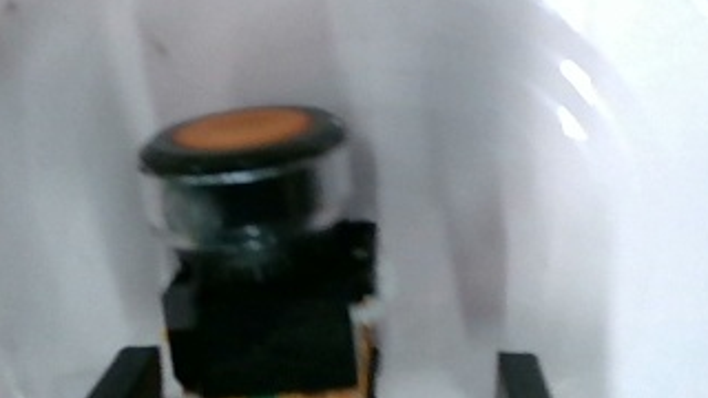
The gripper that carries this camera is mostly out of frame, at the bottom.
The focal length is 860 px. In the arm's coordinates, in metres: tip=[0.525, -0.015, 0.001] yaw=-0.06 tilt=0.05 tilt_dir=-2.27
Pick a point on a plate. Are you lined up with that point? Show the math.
Plate: pixel (613, 85)
Spot straight below the gripper: (334, 394)
Gap right in the picture ≈ 0.051 m
Gap up in the picture ≈ 0.060 m
Picture right, in the arm's axes = (cos(yaw), sin(yaw)) = (cos(-0.06), sin(-0.06)) = (0.998, -0.060)
Picture up, in the arm's axes = (-sin(yaw), cos(yaw)) = (0.060, 0.998)
Move = gap right × picture right + gap up × picture up = 0.051 × (0.998, -0.060) + 0.060 × (0.060, 0.998) = (0.054, 0.057) m
New position = tip + move = (0.525, -0.015) + (0.054, 0.057) = (0.579, 0.042) m
Distance to move = √(0.054² + 0.057²) = 0.079 m
Lined up (within 0.02 m)? 0.079 ≥ 0.02, so no
